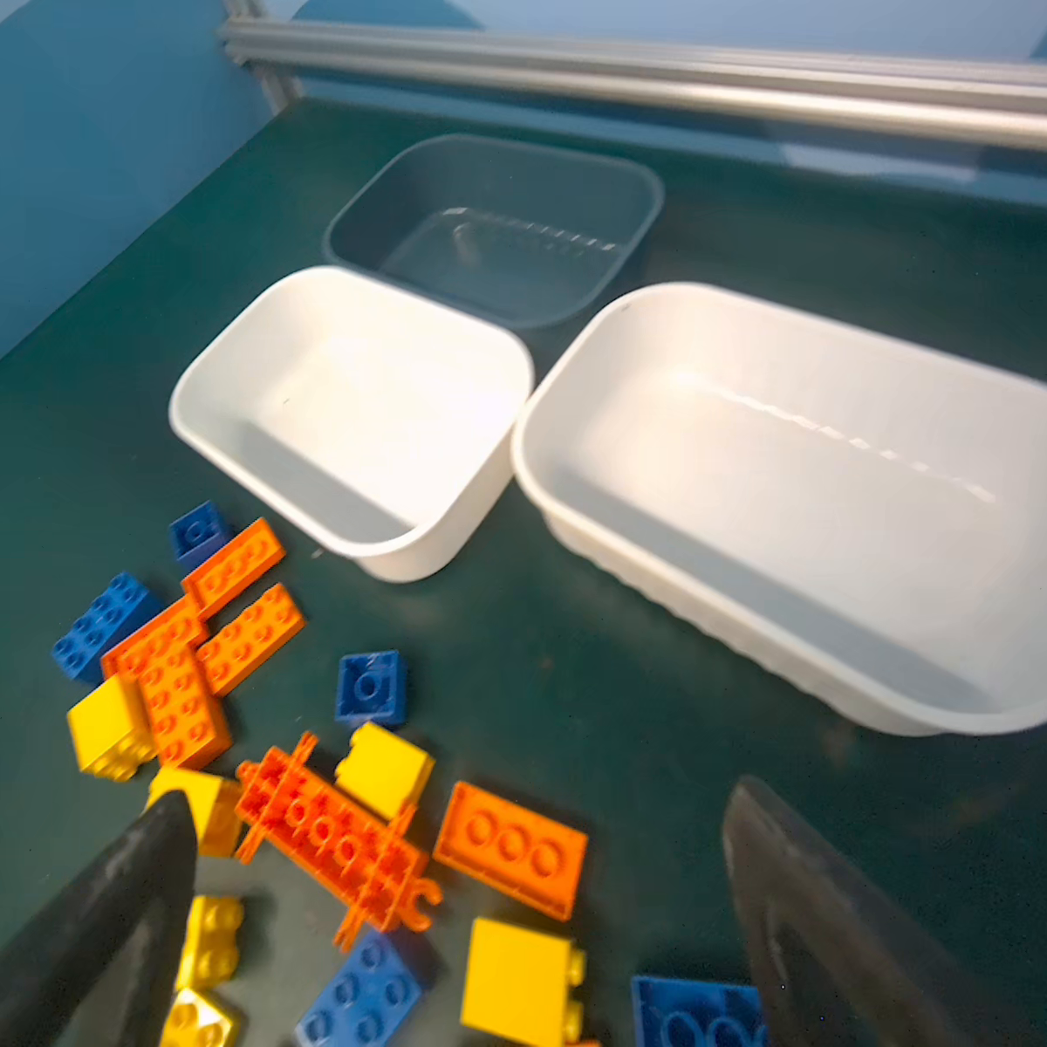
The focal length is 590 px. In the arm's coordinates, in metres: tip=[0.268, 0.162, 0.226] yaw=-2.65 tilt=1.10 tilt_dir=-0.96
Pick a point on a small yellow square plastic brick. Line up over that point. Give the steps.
Small yellow square plastic brick: at (522, 965)
Spot straight below the gripper: (552, 886)
Error right in the picture ≈ -0.013 m
Error up in the picture ≈ -0.025 m
Picture right, in the arm's axes = (cos(yaw), sin(yaw)) = (cos(-2.65), sin(-2.65)) = (-0.882, -0.472)
Picture up, in the arm's axes = (-sin(yaw), cos(yaw)) = (0.472, -0.882)
Move = error right × picture right + error up × picture up = -0.013 × (-0.882, -0.472) + (-0.025) × (0.472, -0.882) = (0.000, 0.028) m
Goal = tip + move = (0.268, 0.162) + (0.000, 0.028) = (0.268, 0.190) m
Length of the move = √(0.000² + 0.028²) = 0.028 m
Lined up already (within 0.02 m)? 0.028 ≥ 0.02, so no
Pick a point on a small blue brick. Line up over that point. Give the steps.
Small blue brick: at (370, 674)
Spot straight below the gripper: (552, 886)
Error right in the picture ≈ -0.087 m
Error up in the picture ≈ 0.093 m
Picture right, in the arm's axes = (cos(yaw), sin(yaw)) = (cos(-2.65), sin(-2.65)) = (-0.882, -0.472)
Picture up, in the arm's axes = (-sin(yaw), cos(yaw)) = (0.472, -0.882)
Move = error right × picture right + error up × picture up = -0.087 × (-0.882, -0.472) + 0.093 × (0.472, -0.882) = (0.121, -0.041) m
Goal = tip + move = (0.268, 0.162) + (0.121, -0.041) = (0.389, 0.121) m
Length of the move = √(0.121² + (-0.041)²) = 0.128 m
Lined up already (within 0.02 m)? 0.128 ≥ 0.02, so no
